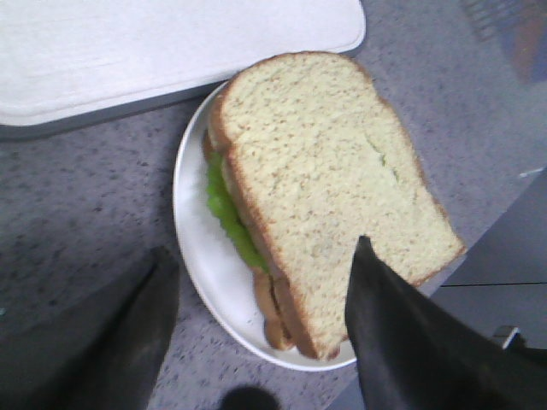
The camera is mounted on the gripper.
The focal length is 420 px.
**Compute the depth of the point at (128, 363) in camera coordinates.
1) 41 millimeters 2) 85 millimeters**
2

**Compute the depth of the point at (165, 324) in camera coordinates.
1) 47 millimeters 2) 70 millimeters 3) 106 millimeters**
3

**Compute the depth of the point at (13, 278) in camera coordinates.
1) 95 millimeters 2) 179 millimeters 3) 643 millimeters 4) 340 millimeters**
2

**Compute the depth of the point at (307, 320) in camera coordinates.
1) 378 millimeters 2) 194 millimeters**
2

